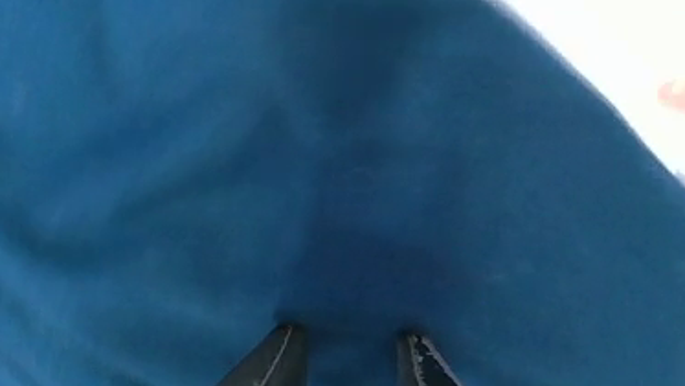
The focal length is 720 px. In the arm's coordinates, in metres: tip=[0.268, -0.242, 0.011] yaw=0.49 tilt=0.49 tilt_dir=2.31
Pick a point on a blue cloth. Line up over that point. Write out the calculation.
Blue cloth: pixel (134, 107)
Spot straight below the gripper: (359, 314)
Gap right in the picture ≈ -0.046 m
Gap up in the picture ≈ 0.045 m
Picture right, in the arm's axes = (cos(yaw), sin(yaw)) = (cos(0.49), sin(0.49)) = (0.882, 0.471)
Picture up, in the arm's axes = (-sin(yaw), cos(yaw)) = (-0.471, 0.882)
Move = gap right × picture right + gap up × picture up = -0.046 × (0.882, 0.471) + 0.045 × (-0.471, 0.882) = (-0.062, 0.018) m
New position = tip + move = (0.268, -0.242) + (-0.062, 0.018) = (0.206, -0.224) m
Length of the move = √((-0.062)² + 0.018²) = 0.065 m
Already lined up (within 0.02 m)? 0.065 ≥ 0.02, so no
